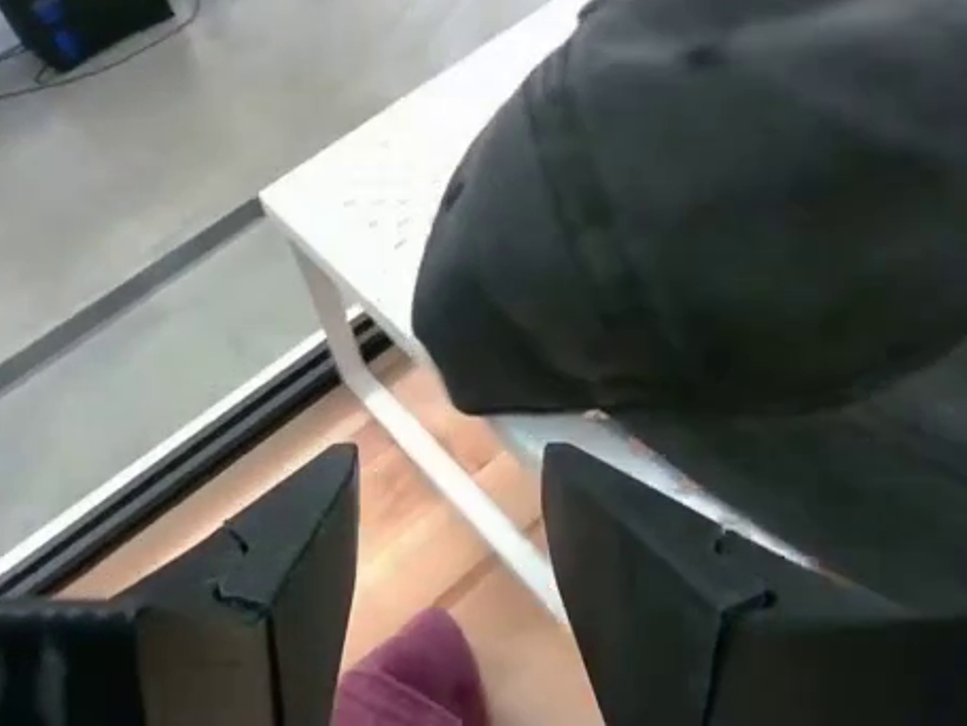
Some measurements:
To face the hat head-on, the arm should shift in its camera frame up.
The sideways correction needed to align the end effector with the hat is 7.0 cm to the right.
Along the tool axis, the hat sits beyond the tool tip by 5.5 cm.
